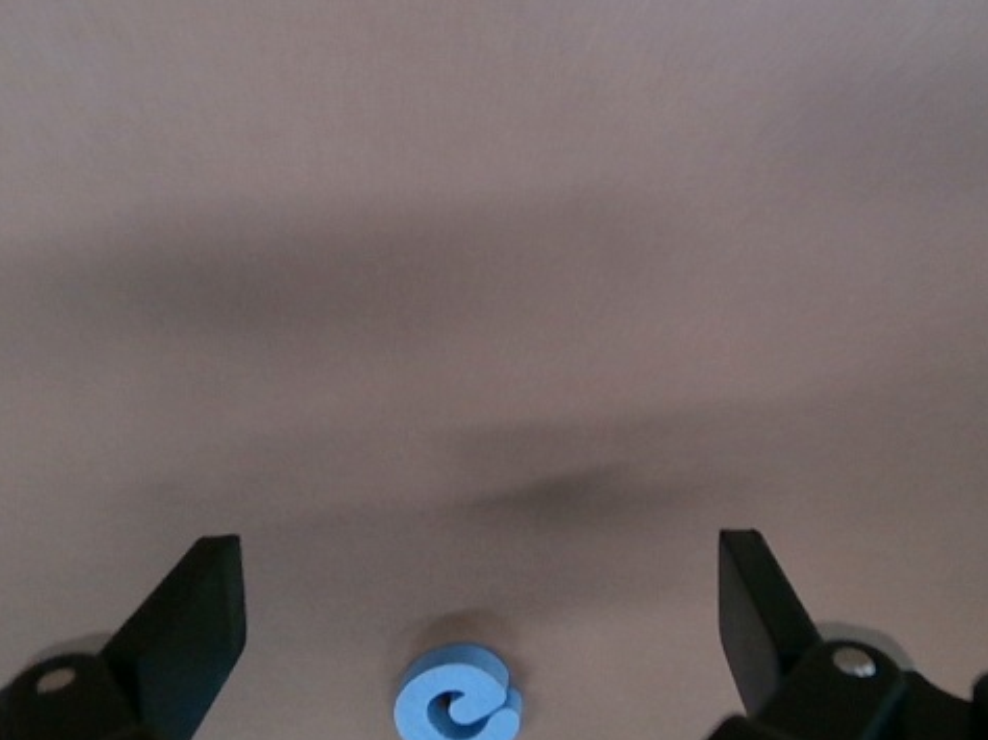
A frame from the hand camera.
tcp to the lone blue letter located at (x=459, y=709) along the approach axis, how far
Approximately 1.4 in.
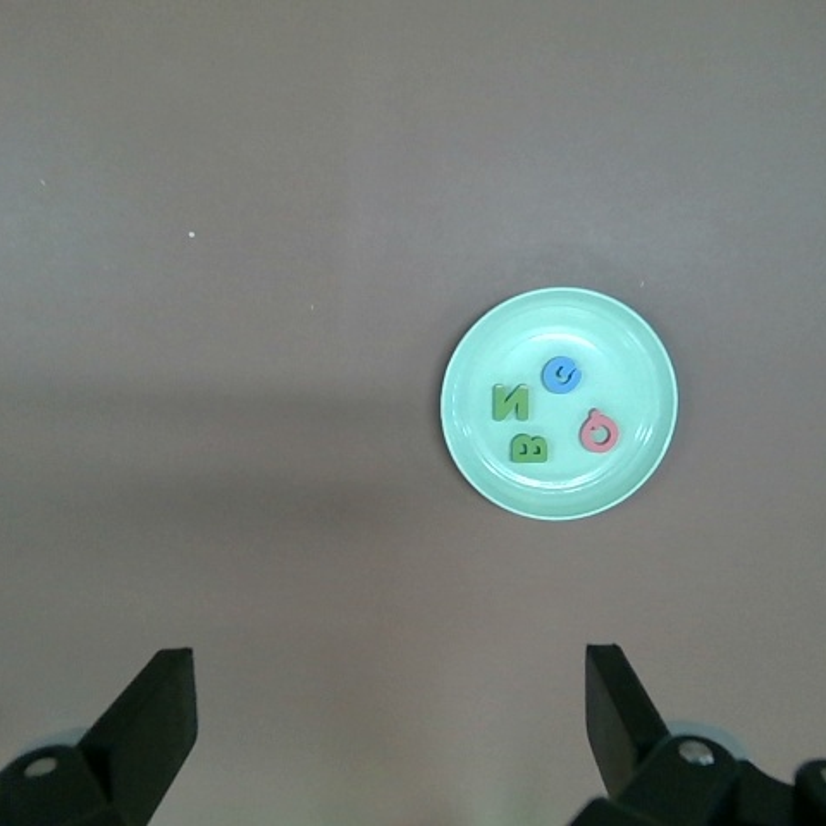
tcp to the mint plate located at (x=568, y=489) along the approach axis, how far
Approximately 16.5 in.
